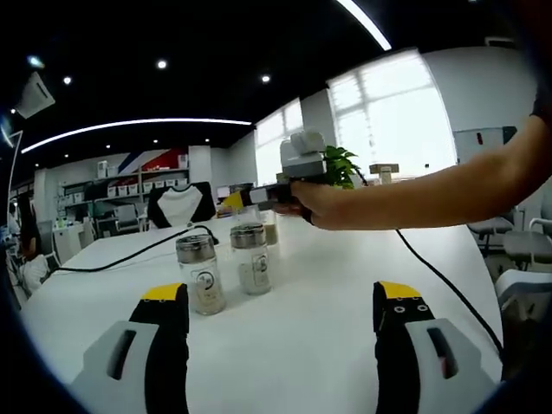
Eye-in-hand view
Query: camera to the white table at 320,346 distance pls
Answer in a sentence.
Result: It's roughly 12 cm from the lens.
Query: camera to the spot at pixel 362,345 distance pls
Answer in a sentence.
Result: It's roughly 10 cm from the lens.
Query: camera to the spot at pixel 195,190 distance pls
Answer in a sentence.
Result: It's roughly 111 cm from the lens.
